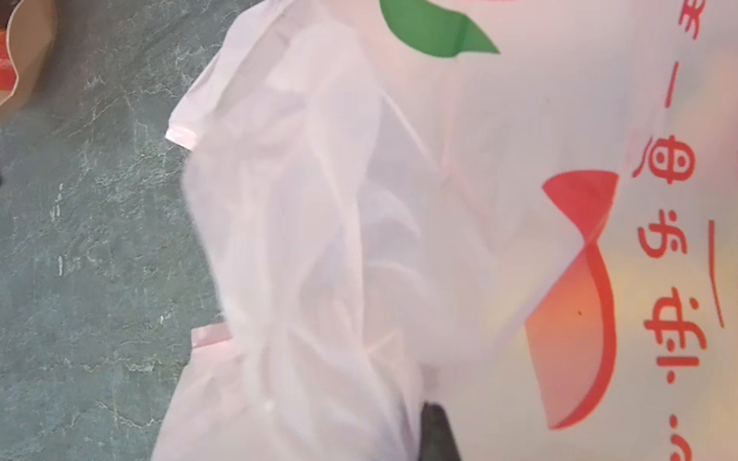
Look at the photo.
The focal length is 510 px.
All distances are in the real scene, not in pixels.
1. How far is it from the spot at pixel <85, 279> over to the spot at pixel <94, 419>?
Around 4.2 in, point to point.
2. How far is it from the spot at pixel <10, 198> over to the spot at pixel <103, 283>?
Around 7.7 in, point to point.
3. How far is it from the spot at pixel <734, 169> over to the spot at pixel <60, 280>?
Around 20.8 in, point to point.
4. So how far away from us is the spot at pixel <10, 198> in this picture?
It's about 22.2 in away.
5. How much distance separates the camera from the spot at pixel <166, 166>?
About 16.1 in from the camera.
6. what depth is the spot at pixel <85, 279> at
About 18.8 in.
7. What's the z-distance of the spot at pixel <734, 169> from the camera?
Depth: 7.1 in.
